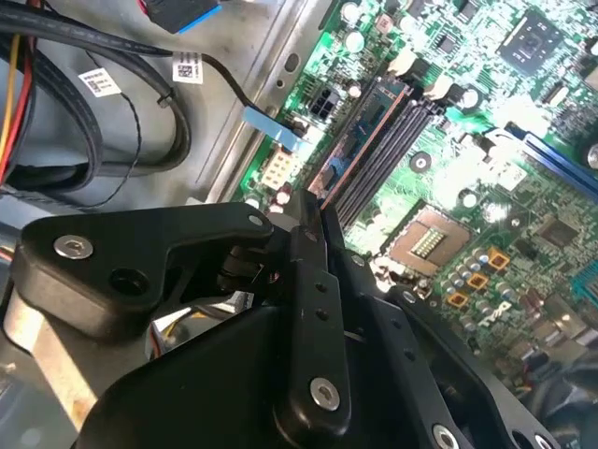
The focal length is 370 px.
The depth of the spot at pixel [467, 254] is 23.2 cm.
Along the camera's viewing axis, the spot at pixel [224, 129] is 20.3 cm out.
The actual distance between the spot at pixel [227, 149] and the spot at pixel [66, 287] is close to 15.6 cm.
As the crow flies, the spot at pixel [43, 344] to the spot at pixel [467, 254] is 22.5 cm.
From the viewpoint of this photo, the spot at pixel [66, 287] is 6.2 cm away.
